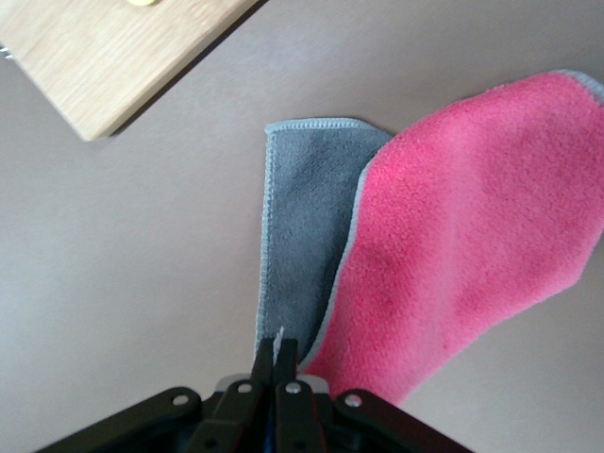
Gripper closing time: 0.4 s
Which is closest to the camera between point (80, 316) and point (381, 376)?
Point (381, 376).
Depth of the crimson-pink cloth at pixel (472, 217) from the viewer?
About 17.2 centimetres.
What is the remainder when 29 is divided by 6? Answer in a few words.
The remainder is 5
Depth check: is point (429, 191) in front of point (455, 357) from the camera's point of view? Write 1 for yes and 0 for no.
1
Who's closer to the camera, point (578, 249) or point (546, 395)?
Point (578, 249).
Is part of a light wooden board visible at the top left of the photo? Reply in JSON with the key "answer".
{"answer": "yes"}
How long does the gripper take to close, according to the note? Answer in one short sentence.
The gripper takes 0.4 s to close.
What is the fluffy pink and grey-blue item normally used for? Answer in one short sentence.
It is normally used for wiping and cleaning surfaces.
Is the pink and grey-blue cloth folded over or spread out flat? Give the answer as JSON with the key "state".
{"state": "folded over"}
